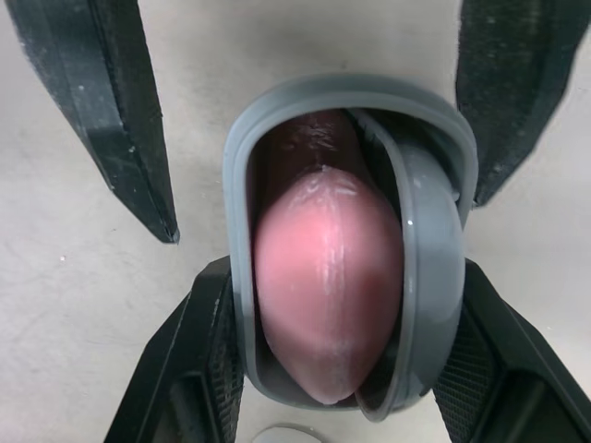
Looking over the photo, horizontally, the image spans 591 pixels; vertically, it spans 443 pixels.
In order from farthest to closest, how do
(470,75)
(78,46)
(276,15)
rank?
(276,15), (470,75), (78,46)

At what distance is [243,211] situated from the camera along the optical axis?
0.205ft

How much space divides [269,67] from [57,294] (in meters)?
0.114

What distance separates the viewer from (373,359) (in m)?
0.063

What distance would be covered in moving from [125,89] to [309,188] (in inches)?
1.39

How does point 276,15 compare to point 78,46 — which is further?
point 276,15

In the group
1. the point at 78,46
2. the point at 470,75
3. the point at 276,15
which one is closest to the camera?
the point at 78,46

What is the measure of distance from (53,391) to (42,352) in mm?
16

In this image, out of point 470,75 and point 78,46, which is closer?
point 78,46

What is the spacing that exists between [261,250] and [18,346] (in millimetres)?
128

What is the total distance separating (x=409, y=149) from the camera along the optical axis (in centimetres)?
6.3

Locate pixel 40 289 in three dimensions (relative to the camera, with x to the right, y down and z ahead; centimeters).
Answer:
(-9.5, 2.4, 13.3)

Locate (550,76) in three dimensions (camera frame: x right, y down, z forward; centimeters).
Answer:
(4.5, -2.6, 6.5)

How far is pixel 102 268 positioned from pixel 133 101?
0.298 feet

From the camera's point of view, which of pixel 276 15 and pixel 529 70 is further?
pixel 276 15

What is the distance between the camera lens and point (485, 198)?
7.4cm

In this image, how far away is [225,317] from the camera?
0.216 feet

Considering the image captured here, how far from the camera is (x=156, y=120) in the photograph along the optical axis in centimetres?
7.2

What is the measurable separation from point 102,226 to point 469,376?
0.125 metres

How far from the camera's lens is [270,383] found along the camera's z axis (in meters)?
0.072

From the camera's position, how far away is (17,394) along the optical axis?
0.137 m

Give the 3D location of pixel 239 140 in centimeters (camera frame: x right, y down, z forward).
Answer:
(-1.0, -1.4, 6.2)

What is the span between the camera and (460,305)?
0.202 ft
